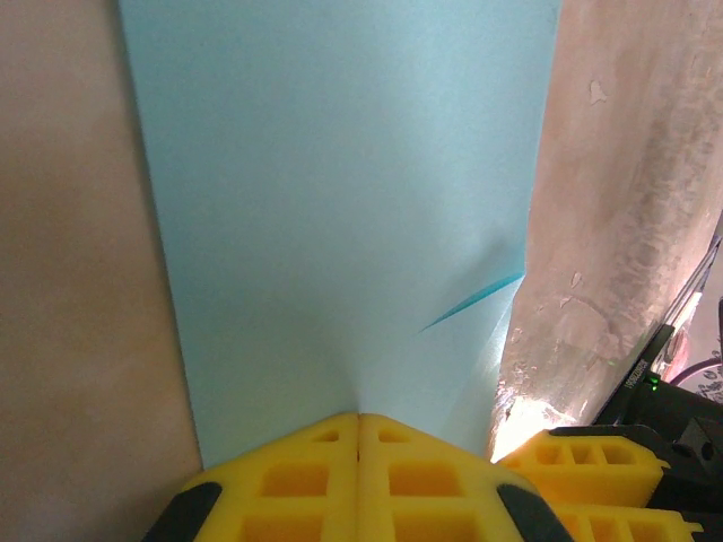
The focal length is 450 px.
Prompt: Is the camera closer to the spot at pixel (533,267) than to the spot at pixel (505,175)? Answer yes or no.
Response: No.

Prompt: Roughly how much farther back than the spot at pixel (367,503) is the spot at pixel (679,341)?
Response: Approximately 418 mm.

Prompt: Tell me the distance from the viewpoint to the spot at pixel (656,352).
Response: Approximately 382 mm.

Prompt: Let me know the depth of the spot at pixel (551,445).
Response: Approximately 172 mm.

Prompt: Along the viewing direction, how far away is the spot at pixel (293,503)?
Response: Approximately 60 mm.

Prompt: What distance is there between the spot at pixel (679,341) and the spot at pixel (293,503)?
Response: Approximately 555 mm.

